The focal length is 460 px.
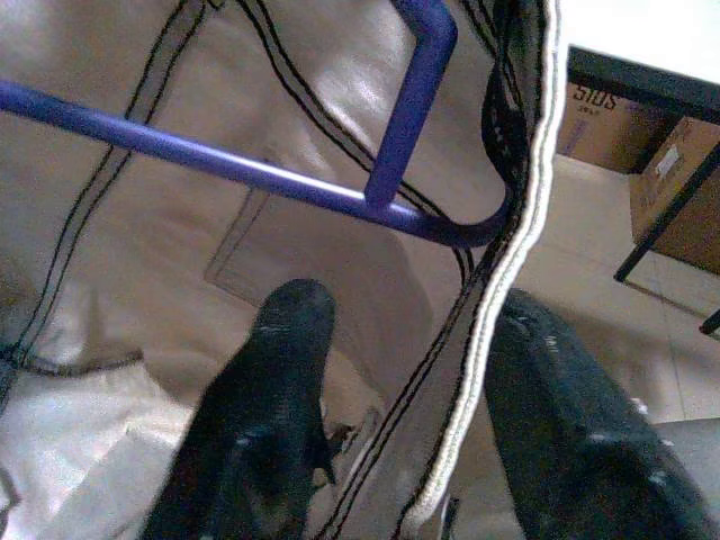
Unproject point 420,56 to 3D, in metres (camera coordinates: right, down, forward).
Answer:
(0.012, -0.046, 0.096)

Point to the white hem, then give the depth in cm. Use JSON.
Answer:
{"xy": [496, 280], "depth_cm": 7.1}

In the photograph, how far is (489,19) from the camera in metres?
0.088

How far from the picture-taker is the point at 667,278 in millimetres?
1043

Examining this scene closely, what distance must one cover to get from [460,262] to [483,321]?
0.167 feet

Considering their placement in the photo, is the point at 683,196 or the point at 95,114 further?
the point at 683,196

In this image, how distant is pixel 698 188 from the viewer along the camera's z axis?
2.924 feet

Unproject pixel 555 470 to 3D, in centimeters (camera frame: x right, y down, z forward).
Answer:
(2.6, 2.7, 6.2)

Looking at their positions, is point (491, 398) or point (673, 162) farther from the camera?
point (673, 162)

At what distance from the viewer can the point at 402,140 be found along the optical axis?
0.106 meters

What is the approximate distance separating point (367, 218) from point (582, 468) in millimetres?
79

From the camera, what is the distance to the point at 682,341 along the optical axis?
954mm

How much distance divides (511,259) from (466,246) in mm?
44

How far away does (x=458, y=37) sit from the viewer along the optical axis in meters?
0.097

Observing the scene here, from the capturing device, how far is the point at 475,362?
0.071 metres

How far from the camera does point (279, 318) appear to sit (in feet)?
0.270

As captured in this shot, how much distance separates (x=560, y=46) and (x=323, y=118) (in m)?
0.077

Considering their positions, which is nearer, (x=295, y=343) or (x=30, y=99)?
(x=295, y=343)
